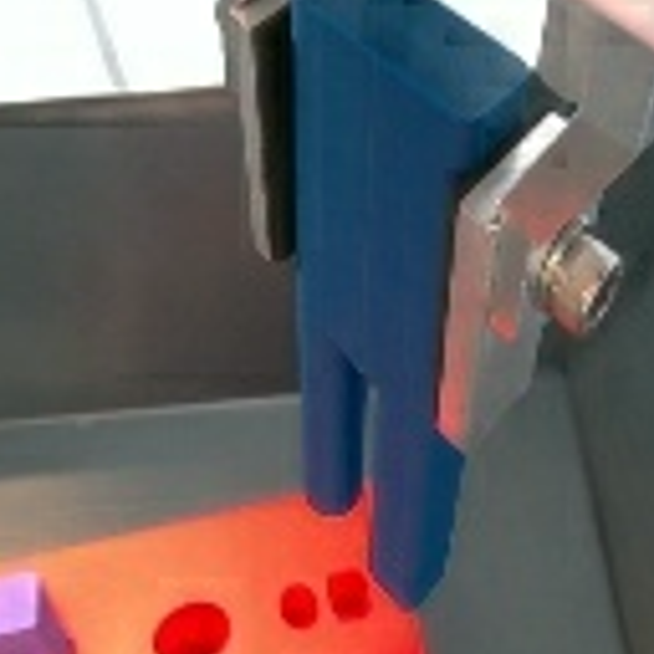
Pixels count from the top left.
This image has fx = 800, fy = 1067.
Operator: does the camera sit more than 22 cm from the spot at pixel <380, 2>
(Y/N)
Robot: N.
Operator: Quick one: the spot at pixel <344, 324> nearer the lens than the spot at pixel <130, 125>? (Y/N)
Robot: Y.
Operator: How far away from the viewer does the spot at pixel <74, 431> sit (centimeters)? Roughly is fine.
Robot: About 50 cm.
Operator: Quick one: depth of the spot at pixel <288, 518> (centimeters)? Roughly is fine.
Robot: About 41 cm.
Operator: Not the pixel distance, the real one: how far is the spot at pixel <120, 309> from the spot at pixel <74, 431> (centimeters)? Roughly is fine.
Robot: About 7 cm.
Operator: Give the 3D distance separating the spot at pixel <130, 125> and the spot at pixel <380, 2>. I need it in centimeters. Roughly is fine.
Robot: About 33 cm.
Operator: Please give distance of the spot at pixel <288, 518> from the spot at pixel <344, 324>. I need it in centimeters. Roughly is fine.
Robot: About 27 cm.
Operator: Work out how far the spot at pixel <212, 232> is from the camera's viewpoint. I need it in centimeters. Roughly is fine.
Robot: About 45 cm.
